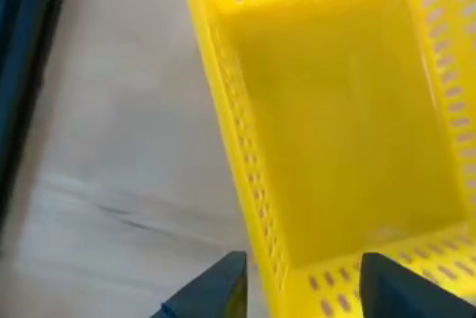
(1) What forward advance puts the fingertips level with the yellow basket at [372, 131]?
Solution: 11.2 cm.
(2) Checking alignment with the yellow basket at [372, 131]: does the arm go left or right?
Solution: Right.
